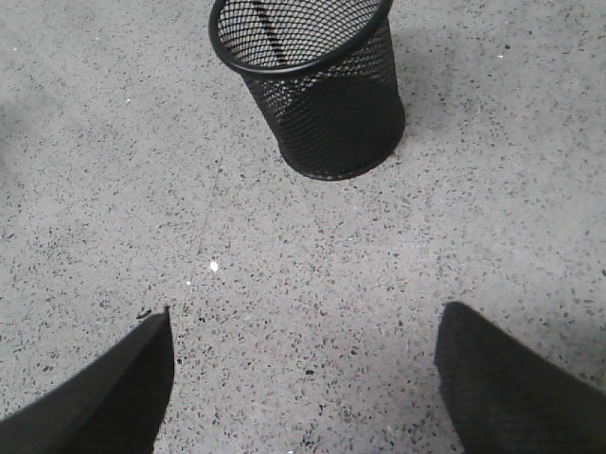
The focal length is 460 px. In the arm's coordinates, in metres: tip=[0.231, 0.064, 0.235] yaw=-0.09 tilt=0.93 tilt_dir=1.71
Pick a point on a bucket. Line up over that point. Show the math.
Bucket: pixel (318, 85)
Going straight down, the gripper lands at: (386, 408)
Offset right in the picture ≈ -0.002 m
Offset up in the picture ≈ 0.125 m
Picture right, in the arm's axes = (cos(yaw), sin(yaw)) = (cos(-0.09), sin(-0.09)) = (0.996, -0.090)
Picture up, in the arm's axes = (-sin(yaw), cos(yaw)) = (0.090, 0.996)
Move = offset right · picture right + offset up · picture up = -0.002 · (0.996, -0.090) + 0.125 · (0.090, 0.996) = (0.009, 0.125) m
New position = tip + move = (0.231, 0.064) + (0.009, 0.125) = (0.240, 0.189) m
Distance to move = √(0.009² + 0.125²) = 0.125 m
Lined up to begin with (within 0.02 m)? 0.125 ≥ 0.02, so no
